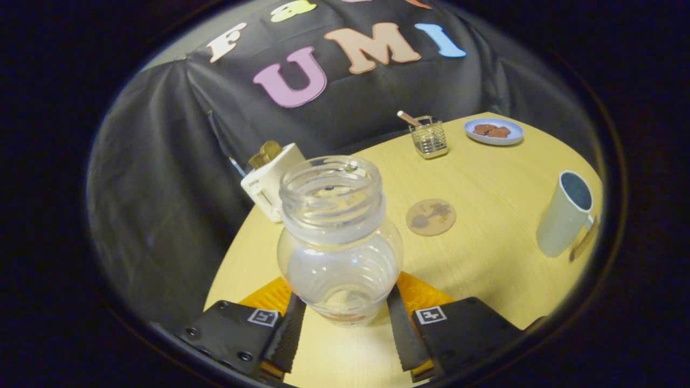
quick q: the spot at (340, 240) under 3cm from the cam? nope
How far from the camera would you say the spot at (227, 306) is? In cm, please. 6.0cm
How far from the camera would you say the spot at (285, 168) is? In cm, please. 39.5cm
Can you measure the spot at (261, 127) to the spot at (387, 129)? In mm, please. 541mm
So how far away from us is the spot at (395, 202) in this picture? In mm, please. 324mm
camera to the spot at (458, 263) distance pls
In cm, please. 17.8cm
